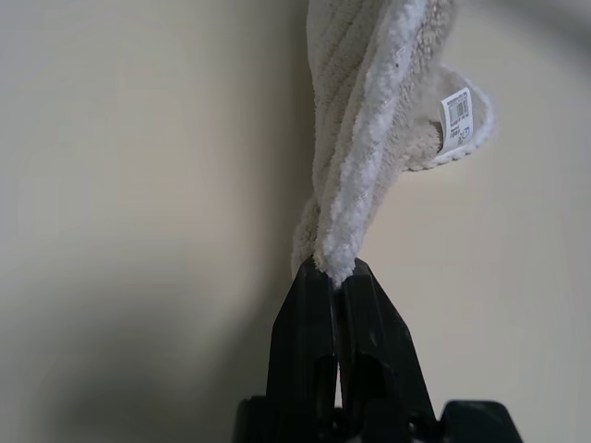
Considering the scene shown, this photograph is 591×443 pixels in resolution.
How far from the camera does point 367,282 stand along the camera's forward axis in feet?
0.305

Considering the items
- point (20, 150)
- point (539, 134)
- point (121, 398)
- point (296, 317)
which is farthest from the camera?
point (539, 134)

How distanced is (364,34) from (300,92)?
9.4cm

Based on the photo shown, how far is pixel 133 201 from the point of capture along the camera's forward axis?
0.476 feet

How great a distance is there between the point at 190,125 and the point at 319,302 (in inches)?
4.75

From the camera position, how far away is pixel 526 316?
164mm

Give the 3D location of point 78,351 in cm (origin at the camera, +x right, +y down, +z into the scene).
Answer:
(-6.8, 4.0, 11.6)

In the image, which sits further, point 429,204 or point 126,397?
point 429,204

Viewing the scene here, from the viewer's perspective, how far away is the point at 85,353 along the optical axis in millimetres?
116

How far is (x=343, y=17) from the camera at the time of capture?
119 mm

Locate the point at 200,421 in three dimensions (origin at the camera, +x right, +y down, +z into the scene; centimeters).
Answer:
(-3.0, 6.4, 11.8)

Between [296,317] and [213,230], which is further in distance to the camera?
[213,230]

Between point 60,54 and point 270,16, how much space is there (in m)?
0.124

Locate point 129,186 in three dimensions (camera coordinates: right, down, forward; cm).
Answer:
(-6.7, -1.6, 14.9)

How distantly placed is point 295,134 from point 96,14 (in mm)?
142

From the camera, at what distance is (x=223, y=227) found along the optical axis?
0.150m

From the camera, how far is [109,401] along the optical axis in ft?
0.369

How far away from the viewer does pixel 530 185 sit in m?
0.210

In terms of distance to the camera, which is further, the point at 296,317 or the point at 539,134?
the point at 539,134

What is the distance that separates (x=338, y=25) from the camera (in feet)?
0.398

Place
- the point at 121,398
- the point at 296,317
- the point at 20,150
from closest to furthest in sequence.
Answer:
the point at 296,317 < the point at 121,398 < the point at 20,150

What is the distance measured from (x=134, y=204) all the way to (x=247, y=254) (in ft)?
0.161

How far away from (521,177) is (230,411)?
0.657ft
